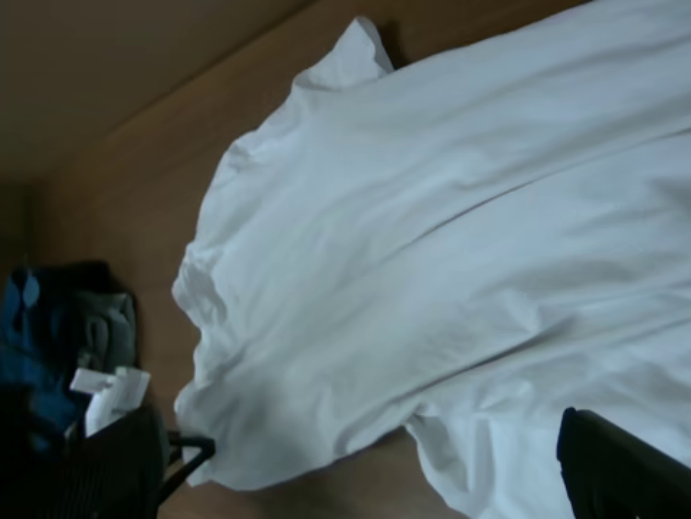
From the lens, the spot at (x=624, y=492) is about 7 cm away.
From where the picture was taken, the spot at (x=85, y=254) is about 77 cm away.
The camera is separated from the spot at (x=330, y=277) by 42 cm.
